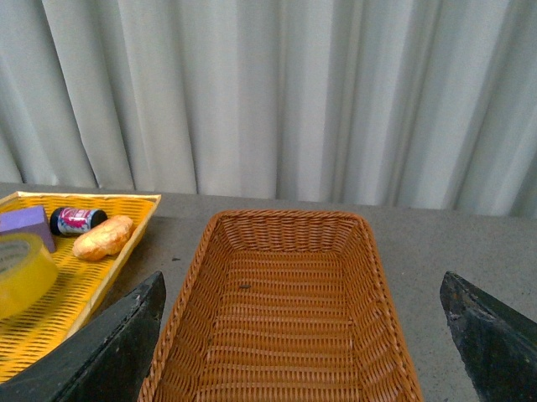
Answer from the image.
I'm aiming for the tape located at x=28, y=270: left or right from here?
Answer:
Pretty sure it's left.
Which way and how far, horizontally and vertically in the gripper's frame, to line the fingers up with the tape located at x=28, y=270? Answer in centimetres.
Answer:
You'd move 30.4 centimetres left and 20.3 centimetres down.
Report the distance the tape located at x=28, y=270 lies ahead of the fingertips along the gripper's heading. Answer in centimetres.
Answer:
Roughly 23.5 centimetres.
